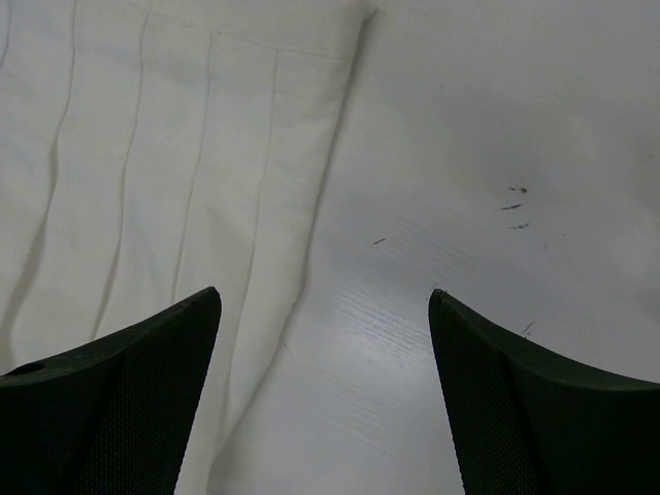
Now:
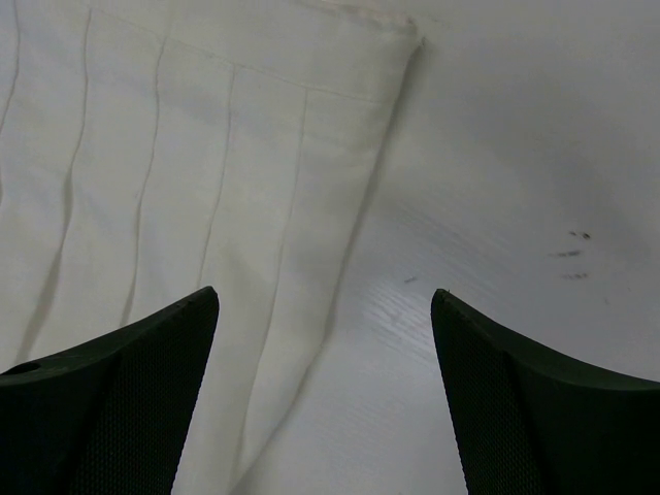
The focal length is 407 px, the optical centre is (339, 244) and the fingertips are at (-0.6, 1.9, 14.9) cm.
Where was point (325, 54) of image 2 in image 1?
[292, 19]
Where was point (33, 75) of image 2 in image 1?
[22, 48]
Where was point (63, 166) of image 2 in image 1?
[49, 134]
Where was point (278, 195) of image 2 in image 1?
[254, 151]
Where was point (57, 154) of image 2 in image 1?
[43, 123]
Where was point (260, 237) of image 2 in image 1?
[239, 193]
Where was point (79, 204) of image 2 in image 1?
[65, 171]
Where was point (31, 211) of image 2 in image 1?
[17, 179]
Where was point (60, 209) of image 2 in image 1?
[45, 176]
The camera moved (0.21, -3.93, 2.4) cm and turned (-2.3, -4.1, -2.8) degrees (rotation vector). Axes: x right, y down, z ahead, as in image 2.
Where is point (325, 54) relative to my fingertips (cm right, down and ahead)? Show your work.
In image 1: (292, 19)
Lens distortion: small
Without the rotation = (292, 19) rotated by (2.3, 4.1, 2.8) degrees = (332, -3)
Shift in y = -3 - 54 = -57 px
Pixels from centre = -3 - 244 = -247 px
Depth = (focal length × move down - pixels from centre × move ahead) / shift = (407 × (-3.93) - (-247) × 2.4) / (-57) = (-1599.51 - (-592.8)) / (-57) = -1006.71 / (-57) = 17.7 cm
Right of the camera = (x - centre x) × depth / focal length = (325 - 339) × 17.7 / 407 = -0.6 cm
Down from the camera = (y - centre y) × depth / focal length = (54 - 244) × 17.7 / 407 = -8.3 cm
From the fingertips = (right, down, depth) - fingertips = (-0.6, -8.3, 17.7) - (-0.6, 1.9, 14.9) = (0.0, -10.2, 2.8) cm
Between the fingers? no
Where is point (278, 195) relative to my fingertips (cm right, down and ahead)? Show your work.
In image 1: (254, 151)
Lens distortion: small
Without the rotation = (254, 151) rotated by (2.3, 4.1, 2.8) degrees = (288, 132)
Shift in y = 132 - 195 = -63 px
Pixels from centre = 132 - 244 = -112 px
Depth = (focal length × move down - pixels from centre × move ahead) / shift = (407 × (-3.93) - (-112) × 2.4) / (-63) = (-1599.51 - (-268.8)) / (-63) = -1330.71 / (-63) = 21.1 cm
Right of the camera = (x - centre x) × depth / focal length = (278 - 339) × 21.1 / 407 = -3.2 cm
Down from the camera = (y - centre y) × depth / focal length = (195 - 244) × 21.1 / 407 = -2.5 cm
From the fingertips = (right, down, depth) - fingertips = (-3.2, -2.5, 21.1) - (-0.6, 1.9, 14.9) = (-2.6, -4.4, 6.2) cm
Between the fingers? no
